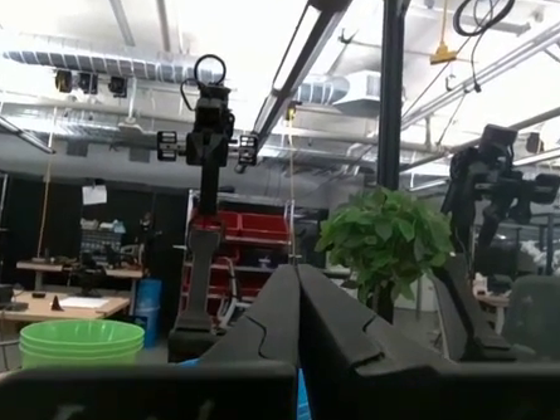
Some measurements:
- lens-to-point [555, 84] distance (feet): 12.3
- 3D distance between point [369, 228] and point [559, 45] (feet): 11.8
- point [35, 138] / point [555, 84] distance (feet): 18.1
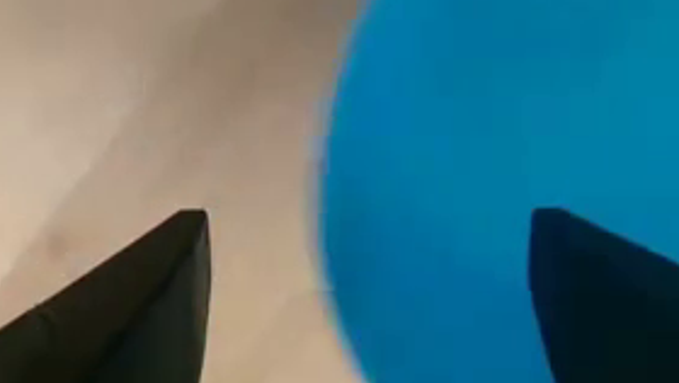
- lens-to-point [583, 15] distance (feet): 0.4
- 3D distance between point [571, 352] and point [583, 15] (feet): 0.2
- point [619, 289] / point [83, 289] distance (feet): 0.2
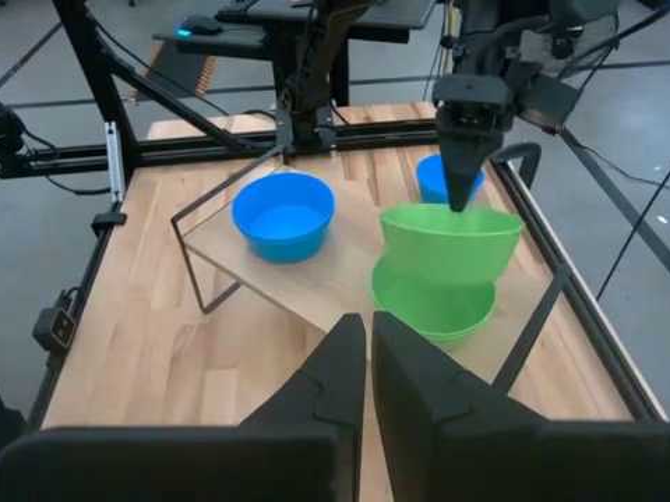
- lens-to-point [397, 161] distance (feet): 3.0
- 3D distance between point [397, 161] and point [656, 53] (feet): 11.0
- point [531, 46] / point [133, 361] distance (feet): 1.9
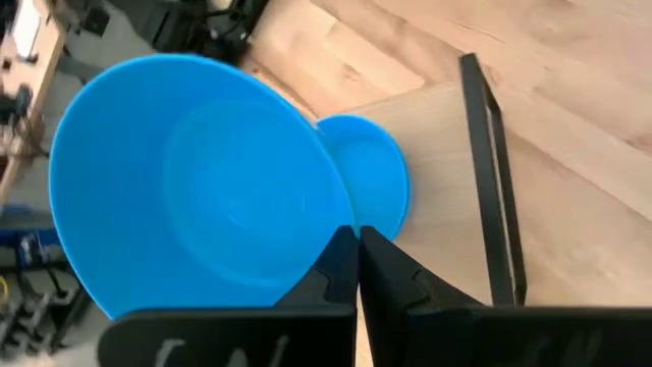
- lens-to-point [397, 16] distance (feet): 1.5
- 3D distance between point [330, 285] and point [397, 16] (feet): 1.6
- point [273, 22] / point [251, 35] distance (feet): 0.2
